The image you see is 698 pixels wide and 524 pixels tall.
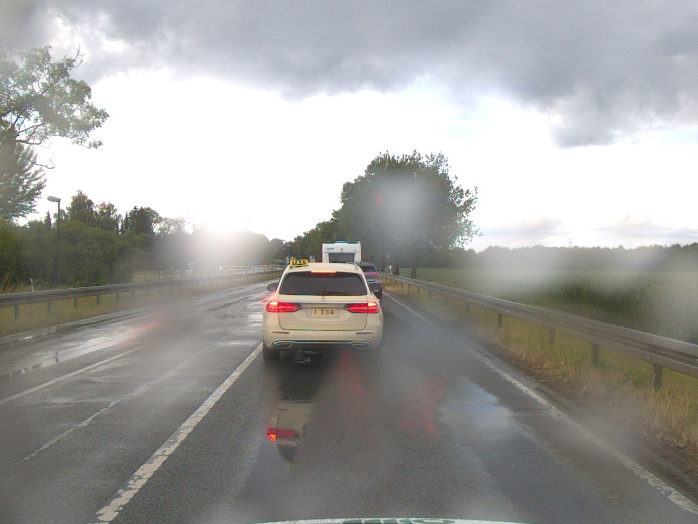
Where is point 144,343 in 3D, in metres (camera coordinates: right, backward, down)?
(-3.82, -13.26, 1.46)

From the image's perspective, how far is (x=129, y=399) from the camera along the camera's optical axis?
789 centimetres

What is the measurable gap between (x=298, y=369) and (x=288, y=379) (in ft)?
0.89

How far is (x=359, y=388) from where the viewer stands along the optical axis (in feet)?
29.7

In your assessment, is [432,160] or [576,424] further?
[432,160]

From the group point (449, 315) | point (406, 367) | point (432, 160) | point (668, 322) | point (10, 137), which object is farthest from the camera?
point (432, 160)

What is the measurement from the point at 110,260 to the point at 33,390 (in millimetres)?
53709

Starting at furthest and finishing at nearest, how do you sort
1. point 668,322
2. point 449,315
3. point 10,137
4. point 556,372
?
1. point 668,322
2. point 10,137
3. point 449,315
4. point 556,372

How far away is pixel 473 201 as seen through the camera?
61434 mm

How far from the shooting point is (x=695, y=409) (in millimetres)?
6468

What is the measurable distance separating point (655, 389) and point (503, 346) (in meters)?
4.59

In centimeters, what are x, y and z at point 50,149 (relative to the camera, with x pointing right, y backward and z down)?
(-1136, -2699, -409)

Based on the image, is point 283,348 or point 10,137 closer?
point 283,348

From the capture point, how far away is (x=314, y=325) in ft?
32.4

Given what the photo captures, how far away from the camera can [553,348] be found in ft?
36.4

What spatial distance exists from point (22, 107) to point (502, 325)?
1679cm

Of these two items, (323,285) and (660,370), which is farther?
(323,285)

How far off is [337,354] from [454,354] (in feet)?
8.95

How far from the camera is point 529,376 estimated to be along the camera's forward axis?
9.35 m

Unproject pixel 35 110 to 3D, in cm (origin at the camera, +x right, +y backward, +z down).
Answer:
(-1154, -2617, -532)

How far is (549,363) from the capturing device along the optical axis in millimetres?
10066

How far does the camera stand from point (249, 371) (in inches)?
388

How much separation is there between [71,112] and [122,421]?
19.8m
